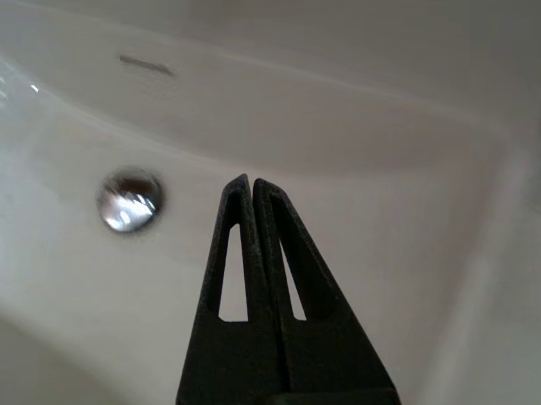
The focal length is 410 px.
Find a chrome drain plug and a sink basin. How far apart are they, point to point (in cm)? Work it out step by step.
Chrome drain plug: pixel (130, 197), depth ≈ 40.5 cm
Sink basin: pixel (13, 312), depth ≈ 38.7 cm
Difference in the image plane ≈ 15.3 cm
Depth difference = 40.5 − 38.7 = 1.8 cm
Straight-line distance = √(difference in the image plane² + depth difference²) = √(15.3² + 1.8²) = 15.4 cm
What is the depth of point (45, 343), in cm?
36.6
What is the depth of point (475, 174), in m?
0.241
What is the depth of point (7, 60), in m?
0.484
